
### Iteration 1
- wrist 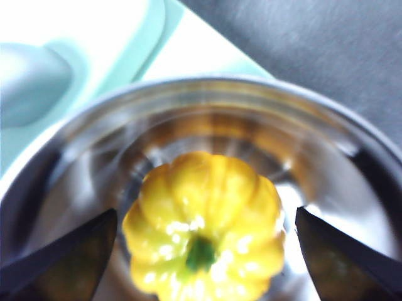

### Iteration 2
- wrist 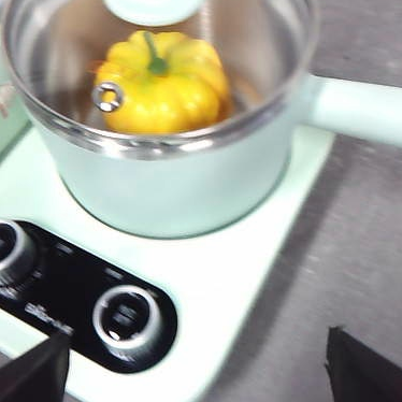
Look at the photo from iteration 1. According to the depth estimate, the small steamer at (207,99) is 9 centimeters from the camera.
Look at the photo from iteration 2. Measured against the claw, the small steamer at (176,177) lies left.
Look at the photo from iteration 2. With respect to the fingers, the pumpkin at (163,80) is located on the left.
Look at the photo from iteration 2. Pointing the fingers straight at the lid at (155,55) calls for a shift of 2 centimeters left and 6 centimeters up.
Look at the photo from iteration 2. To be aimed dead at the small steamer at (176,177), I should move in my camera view up.
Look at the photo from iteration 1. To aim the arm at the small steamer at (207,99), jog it 0 centimeters left and 5 centimeters up.
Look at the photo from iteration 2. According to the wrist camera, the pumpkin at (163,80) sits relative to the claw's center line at 5 centimeters up.
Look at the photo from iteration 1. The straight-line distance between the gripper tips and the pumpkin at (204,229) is 1 centimeter.
